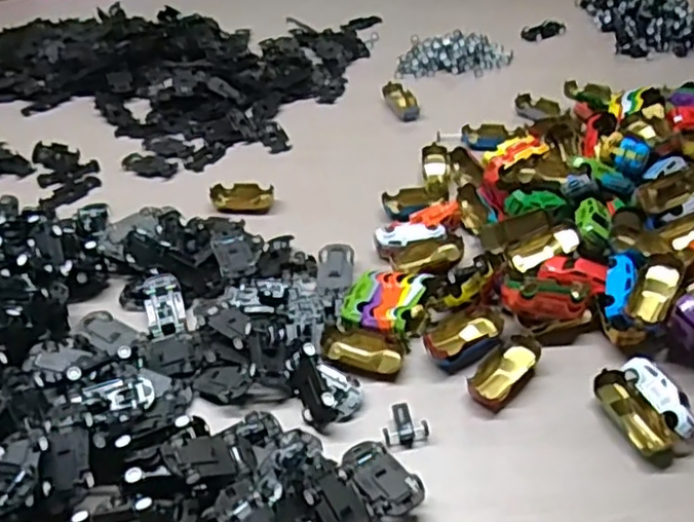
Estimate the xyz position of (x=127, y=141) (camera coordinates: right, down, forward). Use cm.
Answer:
(-25.4, -13.8, 78.6)

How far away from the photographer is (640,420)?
0.473 metres

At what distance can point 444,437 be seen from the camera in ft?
1.560

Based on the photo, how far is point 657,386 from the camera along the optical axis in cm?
46.5

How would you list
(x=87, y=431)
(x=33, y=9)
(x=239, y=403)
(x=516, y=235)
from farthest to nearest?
1. (x=33, y=9)
2. (x=516, y=235)
3. (x=239, y=403)
4. (x=87, y=431)

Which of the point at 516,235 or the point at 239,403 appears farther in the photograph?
the point at 516,235

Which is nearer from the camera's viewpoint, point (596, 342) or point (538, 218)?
point (596, 342)

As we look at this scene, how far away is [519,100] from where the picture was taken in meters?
0.792

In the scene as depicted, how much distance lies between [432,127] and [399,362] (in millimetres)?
345

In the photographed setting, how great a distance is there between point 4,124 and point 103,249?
1.099ft

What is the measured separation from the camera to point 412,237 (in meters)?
0.600

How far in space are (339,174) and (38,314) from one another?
0.336 m

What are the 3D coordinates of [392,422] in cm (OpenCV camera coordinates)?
(3.2, 11.4, 47.8)

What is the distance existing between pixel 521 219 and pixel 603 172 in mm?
97

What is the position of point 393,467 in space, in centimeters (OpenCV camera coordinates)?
(3.1, 13.5, 44.7)

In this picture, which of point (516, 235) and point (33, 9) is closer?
point (516, 235)

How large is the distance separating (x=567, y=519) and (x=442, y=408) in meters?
0.110

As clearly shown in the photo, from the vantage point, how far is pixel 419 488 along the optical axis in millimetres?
430

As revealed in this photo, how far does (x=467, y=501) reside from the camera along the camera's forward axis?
43.9 centimetres

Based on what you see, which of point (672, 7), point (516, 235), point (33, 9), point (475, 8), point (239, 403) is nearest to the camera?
point (239, 403)

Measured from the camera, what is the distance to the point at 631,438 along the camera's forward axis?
46.7 centimetres

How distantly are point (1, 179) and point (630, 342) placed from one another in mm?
659

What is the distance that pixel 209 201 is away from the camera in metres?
0.681
